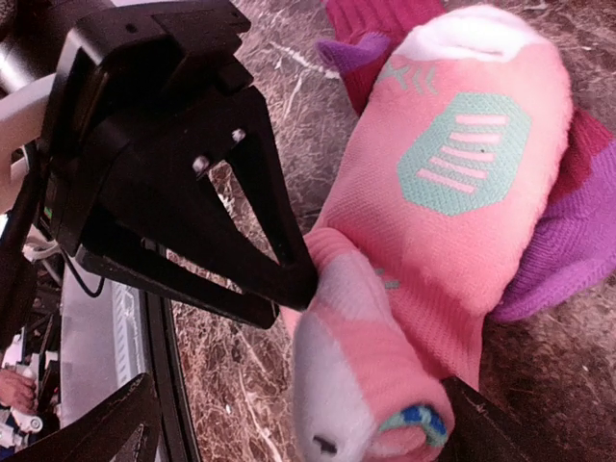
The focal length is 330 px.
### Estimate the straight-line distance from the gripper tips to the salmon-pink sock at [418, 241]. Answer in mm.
62 millimeters

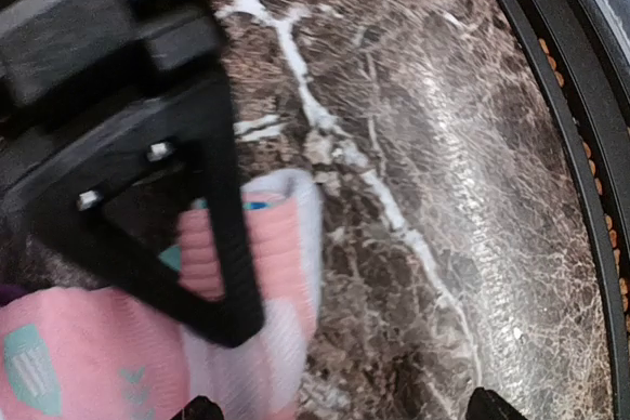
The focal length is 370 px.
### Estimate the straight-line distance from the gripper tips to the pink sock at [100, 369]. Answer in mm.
101 millimeters

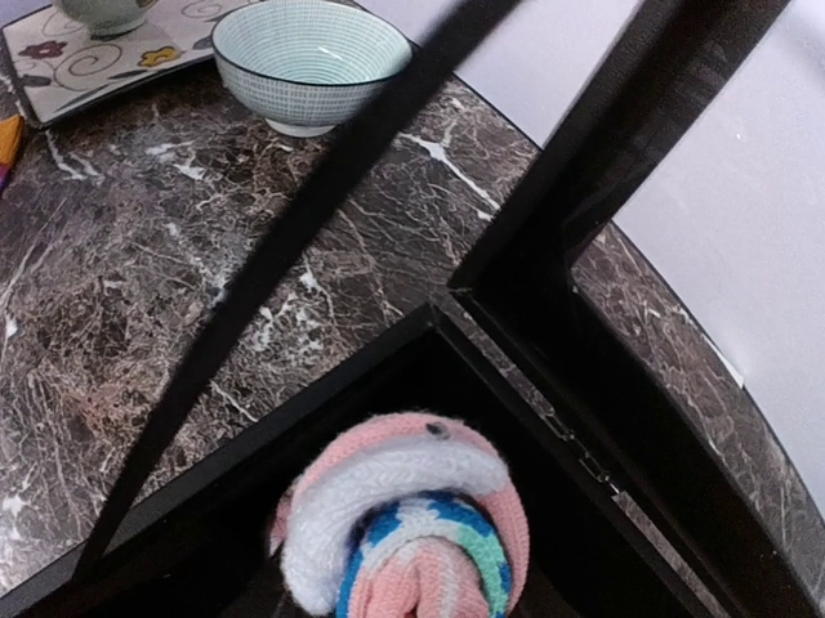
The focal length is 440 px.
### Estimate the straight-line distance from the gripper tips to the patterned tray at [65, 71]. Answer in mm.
347 millimeters

